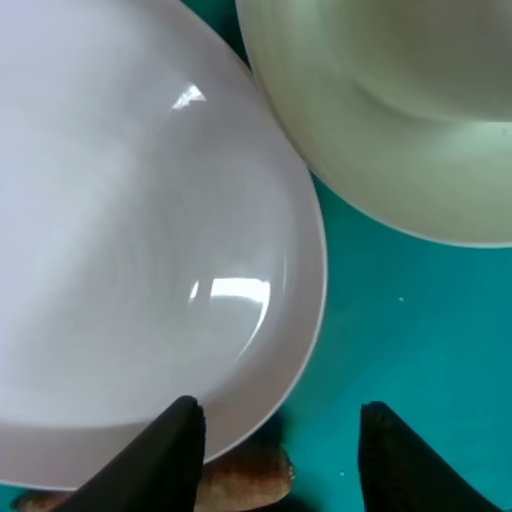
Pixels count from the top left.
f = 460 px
Query: Suppose the image is cut in two down the middle and only the left piece is saved. Is the part of the white plate at (x=77, y=258) in the saved piece?
Result: yes
Query: Is the white plate at (x=77, y=258) farther from the left or right edge of the photo?
Result: right
